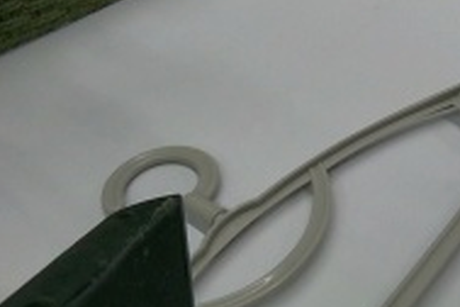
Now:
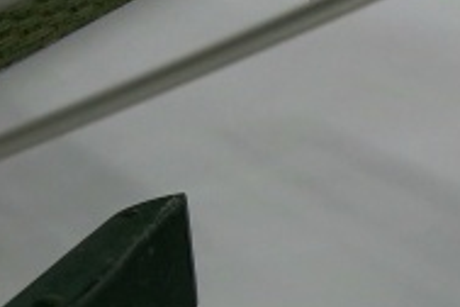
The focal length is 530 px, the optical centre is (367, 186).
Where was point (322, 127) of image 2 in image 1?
[341, 127]
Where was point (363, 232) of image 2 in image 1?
[382, 239]
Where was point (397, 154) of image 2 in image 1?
[419, 160]
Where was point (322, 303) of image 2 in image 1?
out of view
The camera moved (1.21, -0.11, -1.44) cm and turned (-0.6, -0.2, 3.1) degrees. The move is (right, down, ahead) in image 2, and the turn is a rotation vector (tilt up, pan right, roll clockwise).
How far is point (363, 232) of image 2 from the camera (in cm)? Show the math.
Match in image 1: (382, 239)
Lens distortion: small
With the camera's turn undone = (382, 239) rotated by (0.6, 0.2, -3.1) degrees = (387, 232)
Disparity in x = 387 − 363 = 24 px
Pixels from centre = 387 − 367 = 20 px
Depth = (focal length × move right − pixels from centre × move ahead) ÷ disparity = (530 × 1.21 − 20 × (-1.44)) ÷ 24 = (641.3 − (-28.8)) ÷ 24 = 670.1 ÷ 24 = 27.9 cm
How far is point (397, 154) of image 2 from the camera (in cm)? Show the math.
Match in image 1: (419, 160)
Lens distortion: small
With the camera's turn undone = (419, 160) rotated by (0.6, 0.2, -3.1) degrees = (419, 152)
Disparity in x = 419 − 397 = 22 px
Pixels from centre = 419 − 367 = 52 px
Depth = (focal length × move right − pixels from centre × move ahead) ÷ disparity = (530 × 1.21 − 52 × (-1.44)) ÷ 22 = (641.3 − (-74.88)) ÷ 22 = 716.18 ÷ 22 = 32.6 cm
